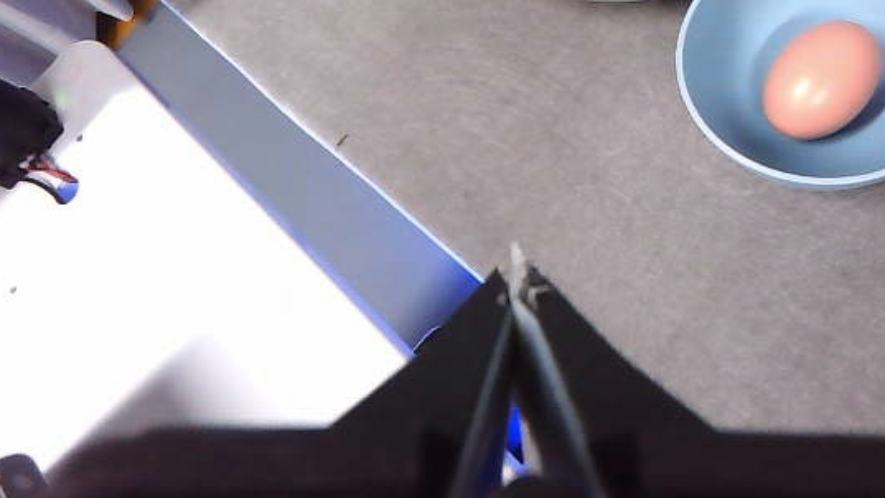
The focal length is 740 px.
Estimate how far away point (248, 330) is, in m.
0.422
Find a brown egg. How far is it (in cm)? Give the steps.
Position in the image: (824, 78)
Edge pixels: (775, 127), (869, 33)
Apparent span = √((869 − 775)² + (127 − 33)²) = 133 px
Actual span ≈ 5.7 cm
Distance = focal length × actual span / apparent span = 740 × 5.7 / 133 = 31.7 cm
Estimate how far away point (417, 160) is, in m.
0.421
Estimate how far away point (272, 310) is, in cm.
42.2
